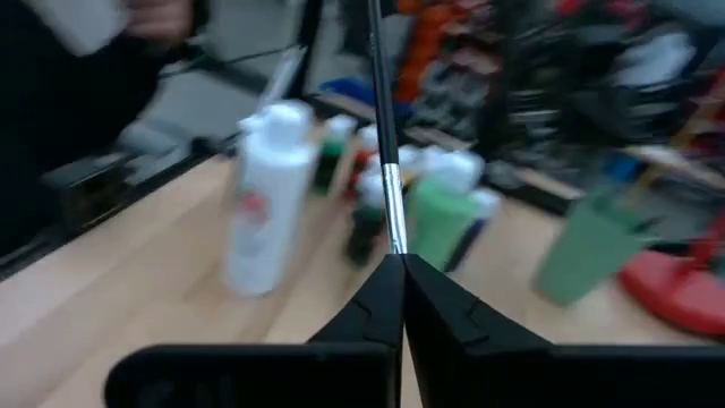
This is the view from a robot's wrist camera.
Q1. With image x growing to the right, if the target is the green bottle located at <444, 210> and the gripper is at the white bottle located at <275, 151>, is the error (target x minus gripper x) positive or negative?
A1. Positive.

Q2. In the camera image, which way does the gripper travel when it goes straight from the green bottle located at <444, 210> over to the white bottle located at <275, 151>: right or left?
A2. Left.

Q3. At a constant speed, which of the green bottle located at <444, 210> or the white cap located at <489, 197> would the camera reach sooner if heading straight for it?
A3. The green bottle.

